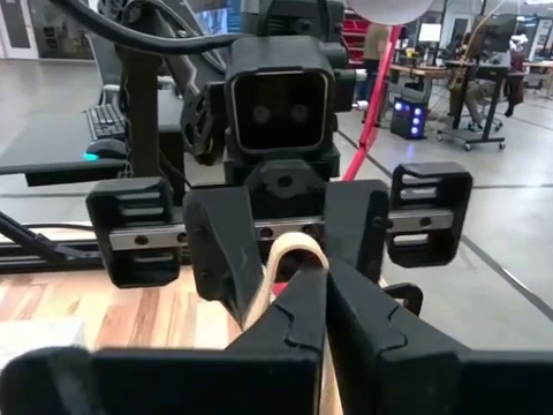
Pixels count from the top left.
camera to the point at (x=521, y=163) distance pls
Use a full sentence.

From where the picture was taken, the point at (x=521, y=163) is about 4102 mm away.

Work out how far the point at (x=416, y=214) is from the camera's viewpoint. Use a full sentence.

The picture puts the point at (x=416, y=214) at a depth of 188 mm.

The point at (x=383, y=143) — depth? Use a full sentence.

The distance between the lens and the point at (x=383, y=143) is 4617 mm.

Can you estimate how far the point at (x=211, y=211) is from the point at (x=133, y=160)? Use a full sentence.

The actual distance between the point at (x=133, y=160) and the point at (x=211, y=211) is close to 443 mm.

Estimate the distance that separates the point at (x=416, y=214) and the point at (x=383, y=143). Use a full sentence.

As the crow flies, the point at (x=416, y=214) to the point at (x=383, y=143) is 4671 mm.

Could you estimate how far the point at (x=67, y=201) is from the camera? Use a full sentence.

Judging by eye, the point at (x=67, y=201) is 2742 mm from the camera.

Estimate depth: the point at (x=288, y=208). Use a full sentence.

From the viewpoint of this photo, the point at (x=288, y=208) is 189 mm away.

